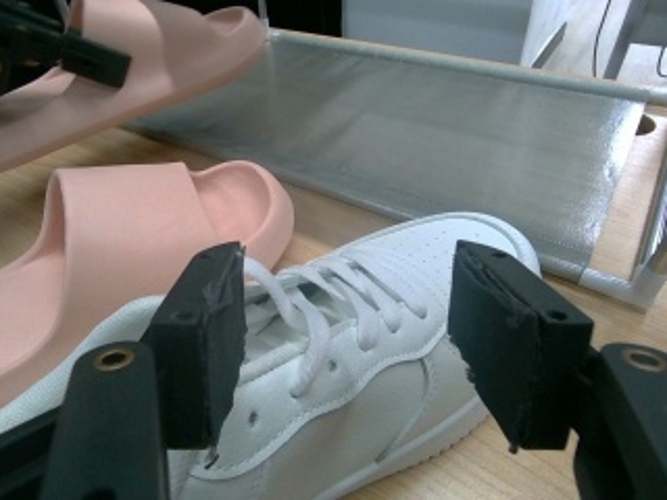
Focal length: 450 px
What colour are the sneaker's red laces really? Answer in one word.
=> White
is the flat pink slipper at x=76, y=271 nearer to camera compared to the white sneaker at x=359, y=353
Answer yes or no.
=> No
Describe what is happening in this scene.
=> A white lace-up sneaker sits on a wooden surface between the black jaws of a gripper, next to a pink slipper. Another pink slipper is held up by a second black gripper at the upper left. Behind them is a shiny grey panel with pale rails along its edges.
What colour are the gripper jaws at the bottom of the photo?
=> Black
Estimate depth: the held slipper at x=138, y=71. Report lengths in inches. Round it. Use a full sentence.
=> The held slipper at x=138, y=71 has a depth from the camera of 12 inches.
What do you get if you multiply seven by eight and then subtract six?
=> Seven times eight is 56, and taking away six leaves 50.
